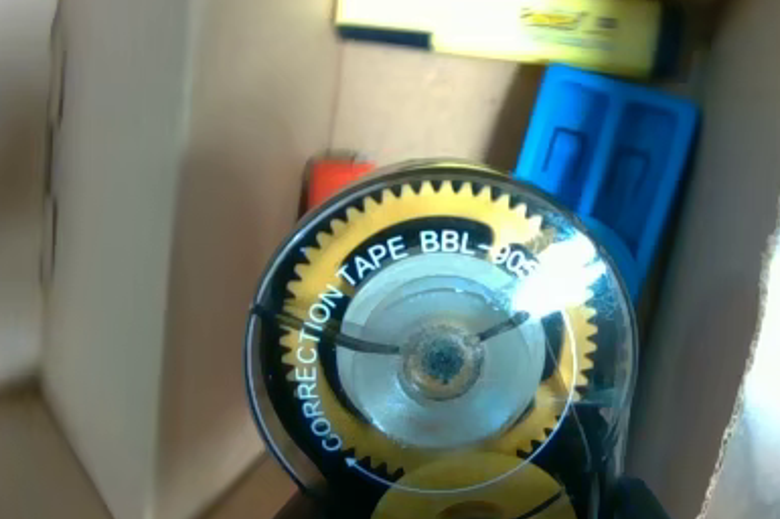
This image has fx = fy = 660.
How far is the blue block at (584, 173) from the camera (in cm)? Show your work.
Real size ≈ 5.0 cm
Opposite edges: (522, 154), (670, 201)
Size in the image = √((670 − 522)² + (201 − 154)²) = 155 px
Distance from the camera = focal length × real size ÷ size in the image = 660 × 5.0 ÷ 155 = 21.3 cm
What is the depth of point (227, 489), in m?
0.214
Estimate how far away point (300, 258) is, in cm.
8.4
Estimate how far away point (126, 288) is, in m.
0.191
